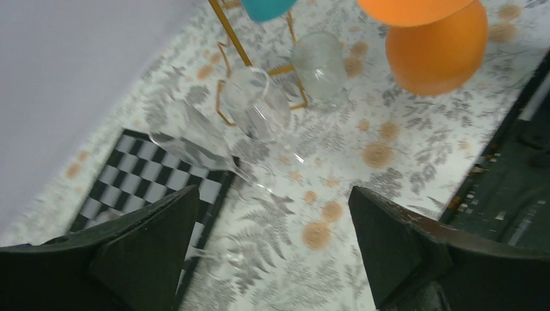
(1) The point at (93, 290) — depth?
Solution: About 3 inches
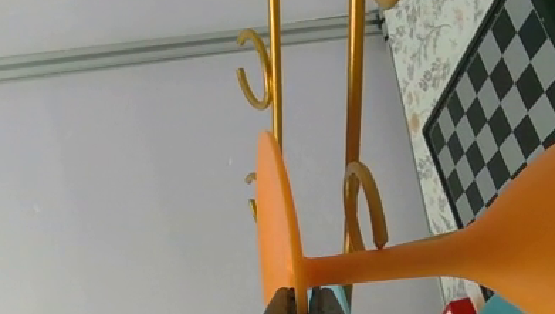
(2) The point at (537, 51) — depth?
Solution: About 23 inches
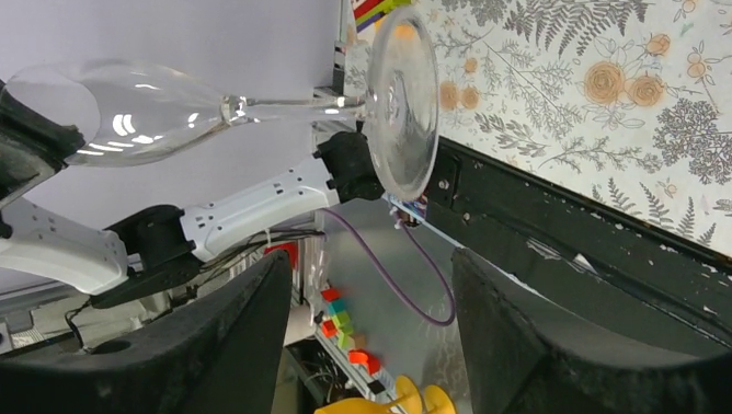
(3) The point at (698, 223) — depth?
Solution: About 16 inches
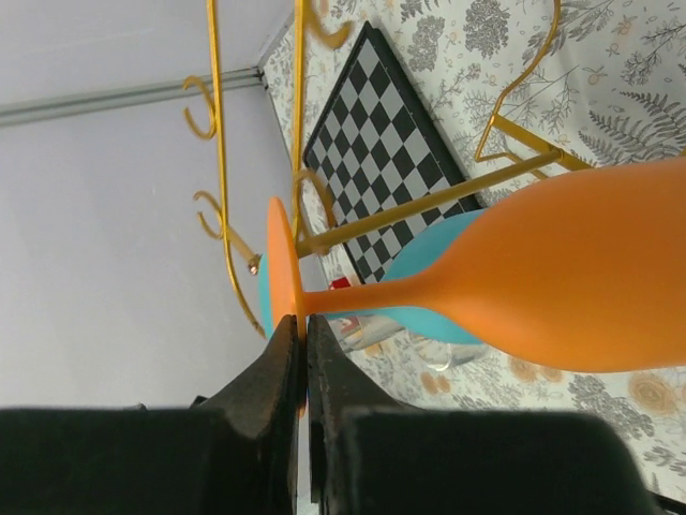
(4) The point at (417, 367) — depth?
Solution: About 31 inches
